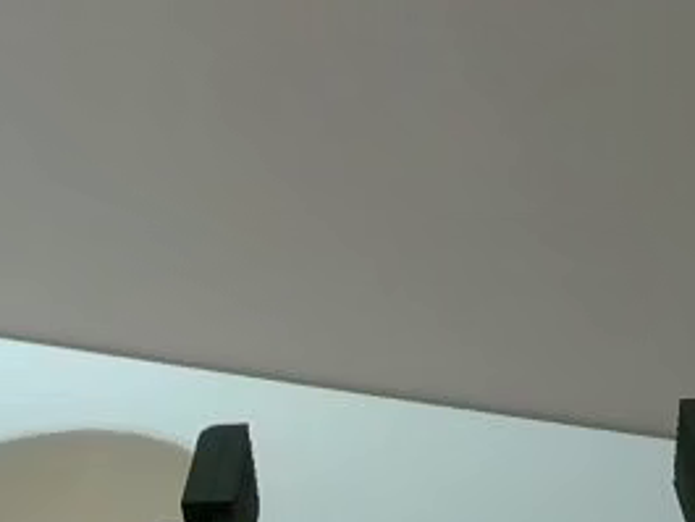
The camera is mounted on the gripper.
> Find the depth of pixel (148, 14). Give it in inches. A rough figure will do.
17 inches.
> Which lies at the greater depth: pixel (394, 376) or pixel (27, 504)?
Pixel (394, 376).
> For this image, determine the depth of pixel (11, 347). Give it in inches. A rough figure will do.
20 inches.
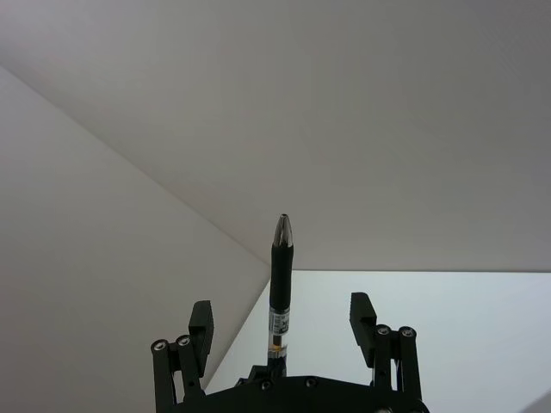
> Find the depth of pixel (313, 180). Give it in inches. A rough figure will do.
17 inches.
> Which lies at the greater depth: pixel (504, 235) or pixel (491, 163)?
Pixel (504, 235).
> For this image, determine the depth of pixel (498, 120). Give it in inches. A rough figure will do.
9 inches.
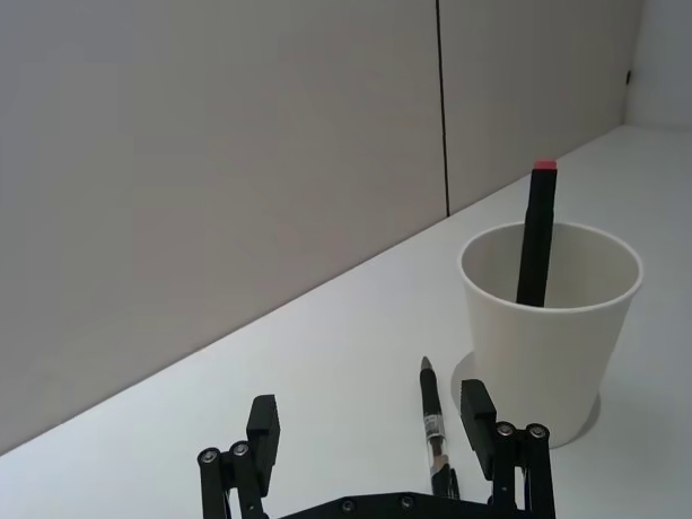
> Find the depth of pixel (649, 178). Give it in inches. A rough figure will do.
21 inches.
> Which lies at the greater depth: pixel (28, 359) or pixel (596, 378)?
Pixel (28, 359).
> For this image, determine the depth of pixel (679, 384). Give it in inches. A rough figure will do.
11 inches.
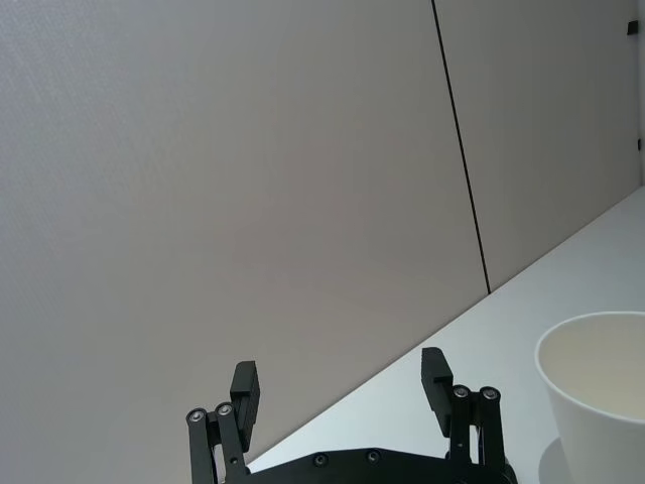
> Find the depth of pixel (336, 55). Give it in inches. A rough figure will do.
14 inches.
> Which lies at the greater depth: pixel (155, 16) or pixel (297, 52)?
Pixel (297, 52).
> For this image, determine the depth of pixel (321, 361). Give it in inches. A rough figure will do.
16 inches.
